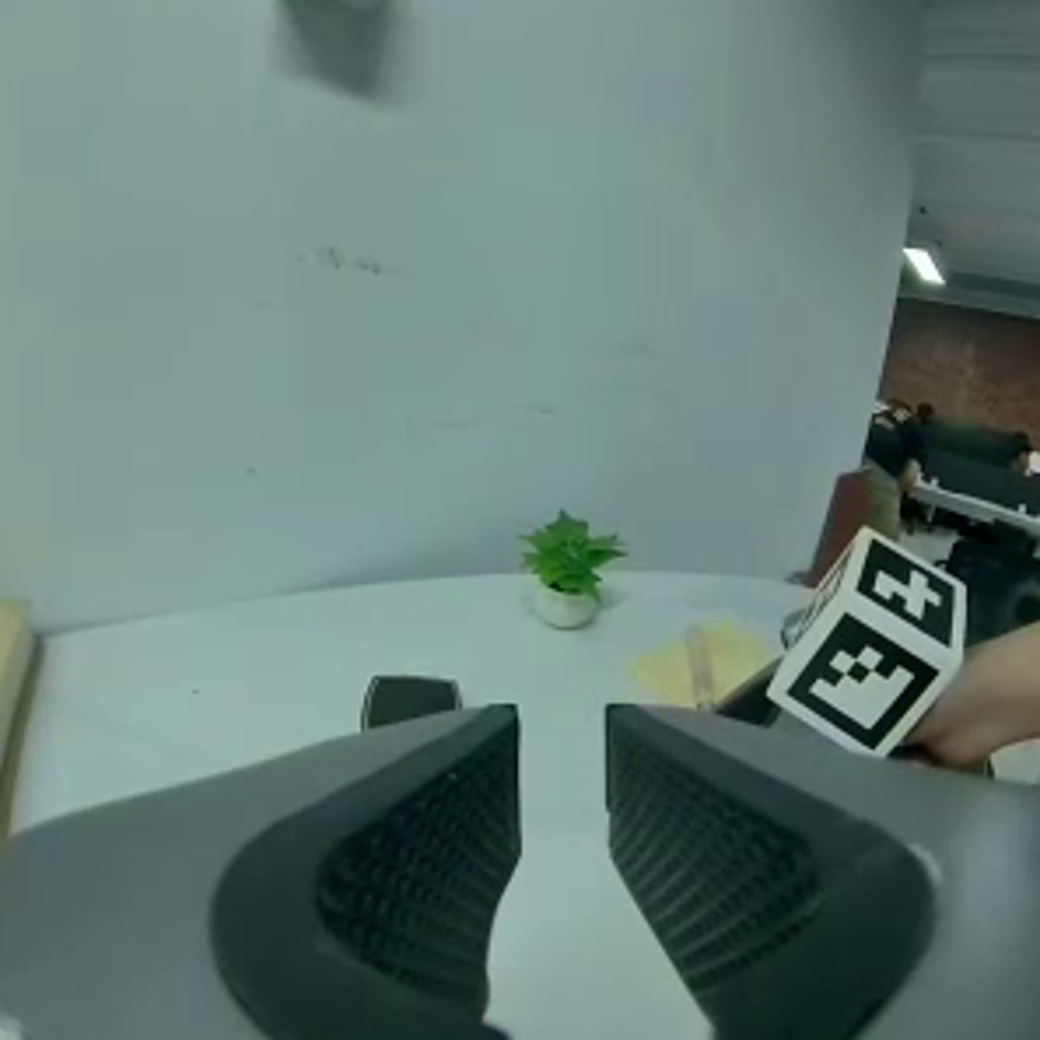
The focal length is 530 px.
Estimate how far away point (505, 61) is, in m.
0.476
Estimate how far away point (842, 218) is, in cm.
119.8
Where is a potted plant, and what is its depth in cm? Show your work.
Location: (569, 562)
Opposite edges: (539, 615), (585, 524)
Apparent span = √((585 − 539)² + (615 − 524)²) = 102 px
True span ≈ 9.9 cm
Depth = focal length × true span / apparent span = 530 × 9.9 / 102 = 51.4 cm
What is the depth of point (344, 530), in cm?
50.0
